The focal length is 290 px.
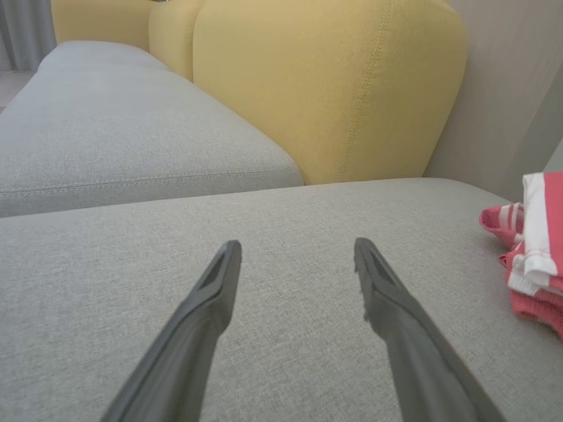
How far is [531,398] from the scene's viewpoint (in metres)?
0.161

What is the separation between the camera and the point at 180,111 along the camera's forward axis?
668 mm

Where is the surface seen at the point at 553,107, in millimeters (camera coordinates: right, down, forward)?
(557, -214, 545)

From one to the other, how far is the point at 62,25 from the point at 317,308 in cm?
280.1

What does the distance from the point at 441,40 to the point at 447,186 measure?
0.274 m

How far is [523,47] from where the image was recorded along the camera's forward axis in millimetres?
535

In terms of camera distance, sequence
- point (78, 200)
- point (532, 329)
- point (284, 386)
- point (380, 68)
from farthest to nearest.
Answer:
point (380, 68) > point (78, 200) > point (532, 329) > point (284, 386)

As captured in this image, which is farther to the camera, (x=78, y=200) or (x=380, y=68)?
(x=380, y=68)

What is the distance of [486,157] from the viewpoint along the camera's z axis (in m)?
0.619

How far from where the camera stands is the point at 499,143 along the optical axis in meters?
0.593

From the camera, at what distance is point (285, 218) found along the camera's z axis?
1.009 ft

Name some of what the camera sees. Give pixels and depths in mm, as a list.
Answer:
- pale wall (507, 87): 568 mm

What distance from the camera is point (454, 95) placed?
0.611m

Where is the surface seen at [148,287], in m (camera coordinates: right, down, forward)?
(-0.092, 0.053, 0.198)

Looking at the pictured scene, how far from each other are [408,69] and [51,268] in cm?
58.5

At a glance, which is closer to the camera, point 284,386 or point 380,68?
point 284,386

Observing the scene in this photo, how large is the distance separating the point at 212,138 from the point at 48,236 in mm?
368

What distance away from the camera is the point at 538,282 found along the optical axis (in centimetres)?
18.4
